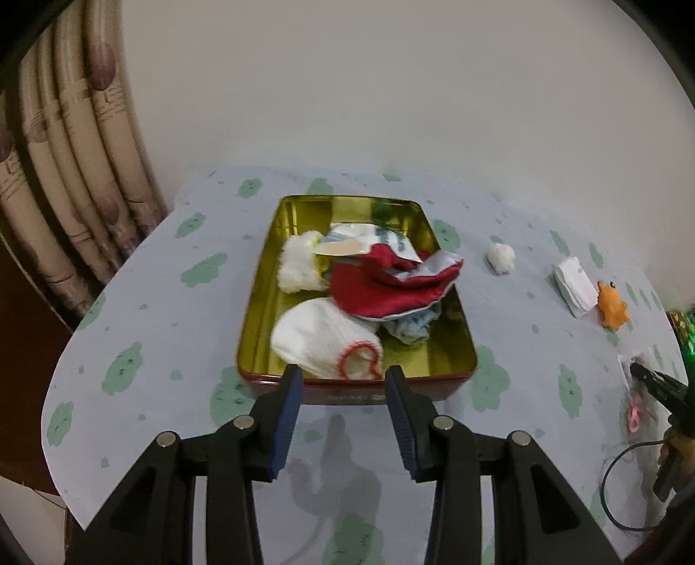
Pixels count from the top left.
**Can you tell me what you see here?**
A gold-coloured open tin holding various cloth items sits on a table with a pale, green-patterned cover, with a few small objects off to the right and black gripper fingers in front.

**I want to know how far the gold tin at [452, 304] is from the camera. Reply in plain English.**
About 21.9 centimetres from the camera.

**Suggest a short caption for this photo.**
Gold tin of fabric items on a table

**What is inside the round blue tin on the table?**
The tin is rectangular and gold, and holds cloth items.

**What's the range from the camera to point [362, 400]? Reply in plain English.**
It's about 19.2 centimetres away.

